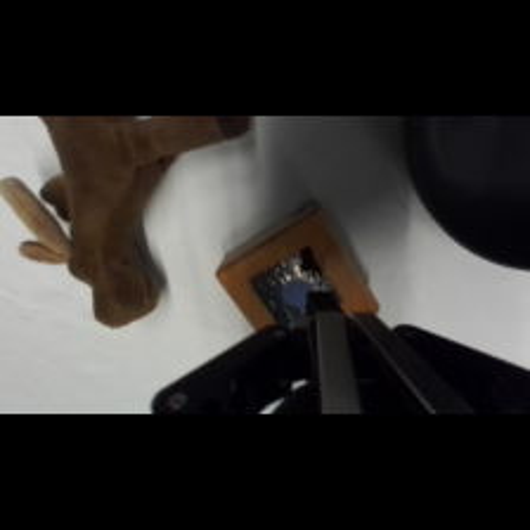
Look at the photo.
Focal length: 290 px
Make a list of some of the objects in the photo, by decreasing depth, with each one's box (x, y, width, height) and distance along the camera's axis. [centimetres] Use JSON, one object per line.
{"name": "black bowl", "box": [409, 116, 121, 154], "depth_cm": 20.6}
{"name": "orange box", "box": [218, 203, 161, 126], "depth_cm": 19.3}
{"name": "brown plush moose", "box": [0, 116, 251, 213], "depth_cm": 17.2}

